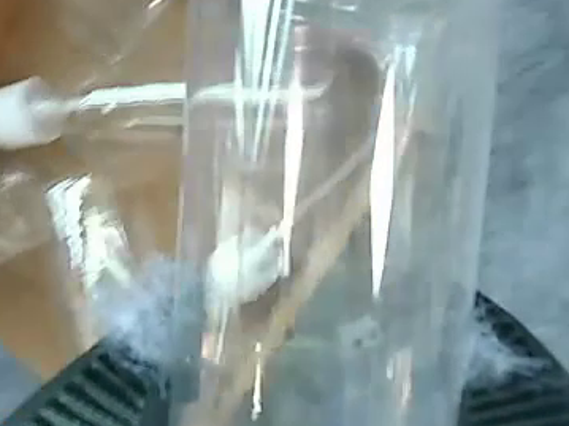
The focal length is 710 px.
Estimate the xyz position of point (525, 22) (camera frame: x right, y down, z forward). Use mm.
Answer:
(76, -60, 232)

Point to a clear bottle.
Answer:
(336,125)

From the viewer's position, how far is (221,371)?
0.374 ft

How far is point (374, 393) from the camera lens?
0.368 feet

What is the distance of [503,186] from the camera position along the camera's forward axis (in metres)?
0.243

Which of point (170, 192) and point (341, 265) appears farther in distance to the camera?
point (170, 192)

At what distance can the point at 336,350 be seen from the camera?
0.372 ft

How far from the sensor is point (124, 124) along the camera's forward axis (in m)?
0.259

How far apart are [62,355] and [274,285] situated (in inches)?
6.31

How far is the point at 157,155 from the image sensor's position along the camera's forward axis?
0.260m

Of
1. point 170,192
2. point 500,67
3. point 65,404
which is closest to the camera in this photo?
point 65,404

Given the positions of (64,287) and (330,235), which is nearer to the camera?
(330,235)

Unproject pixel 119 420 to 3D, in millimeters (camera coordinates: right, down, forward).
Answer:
(-23, 29, 100)

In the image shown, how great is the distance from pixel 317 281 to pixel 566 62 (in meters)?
0.157

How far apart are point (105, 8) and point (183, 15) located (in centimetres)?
2.9

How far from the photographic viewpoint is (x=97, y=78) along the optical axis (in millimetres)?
258

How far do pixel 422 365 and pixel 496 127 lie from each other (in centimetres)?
14.7

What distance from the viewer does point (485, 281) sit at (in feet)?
0.822
